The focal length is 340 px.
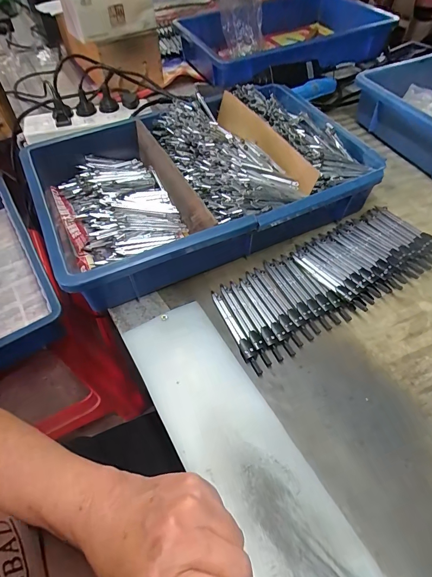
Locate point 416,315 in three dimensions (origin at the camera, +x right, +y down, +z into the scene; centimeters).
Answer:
(22.8, 3.1, 39.3)

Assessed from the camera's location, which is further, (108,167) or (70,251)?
(108,167)

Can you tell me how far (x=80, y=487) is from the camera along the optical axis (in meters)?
0.229

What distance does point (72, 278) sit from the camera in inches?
13.14

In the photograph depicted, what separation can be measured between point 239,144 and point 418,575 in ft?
1.490

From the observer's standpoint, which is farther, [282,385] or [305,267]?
[305,267]

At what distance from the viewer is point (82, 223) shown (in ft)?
1.547

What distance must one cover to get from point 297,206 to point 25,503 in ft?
1.200

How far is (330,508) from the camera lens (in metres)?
0.277

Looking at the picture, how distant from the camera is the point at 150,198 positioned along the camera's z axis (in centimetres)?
48.3

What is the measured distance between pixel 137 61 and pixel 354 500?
2.426 feet

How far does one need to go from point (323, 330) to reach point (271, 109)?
0.309 m

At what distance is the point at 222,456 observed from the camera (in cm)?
30.1

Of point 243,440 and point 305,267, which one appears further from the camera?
point 305,267

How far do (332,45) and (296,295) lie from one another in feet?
1.835

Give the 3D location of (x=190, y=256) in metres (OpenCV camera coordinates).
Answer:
(-0.028, -0.035, 0.379)

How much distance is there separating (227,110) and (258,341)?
366 millimetres

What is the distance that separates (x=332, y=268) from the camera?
1.378ft

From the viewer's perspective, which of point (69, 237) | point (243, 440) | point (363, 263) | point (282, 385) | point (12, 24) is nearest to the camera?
point (243, 440)

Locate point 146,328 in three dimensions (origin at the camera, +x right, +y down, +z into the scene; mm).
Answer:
(-77, 45, 382)

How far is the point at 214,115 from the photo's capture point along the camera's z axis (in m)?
0.555

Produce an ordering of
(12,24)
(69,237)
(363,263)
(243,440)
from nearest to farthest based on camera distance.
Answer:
(243,440) < (363,263) < (69,237) < (12,24)

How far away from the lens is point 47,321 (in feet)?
1.634
